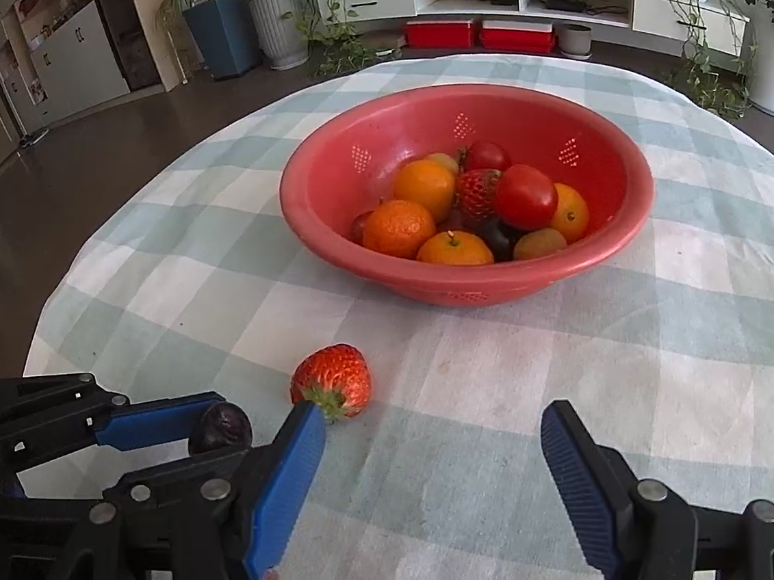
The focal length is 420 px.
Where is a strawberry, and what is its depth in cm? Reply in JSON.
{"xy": [334, 379], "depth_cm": 16.4}
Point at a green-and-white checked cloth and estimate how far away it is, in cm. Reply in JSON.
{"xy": [738, 351], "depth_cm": 17.5}
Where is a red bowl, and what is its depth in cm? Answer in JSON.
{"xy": [343, 169], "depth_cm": 24.7}
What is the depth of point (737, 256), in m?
0.217
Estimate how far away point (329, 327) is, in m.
0.215
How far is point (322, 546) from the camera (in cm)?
14.4
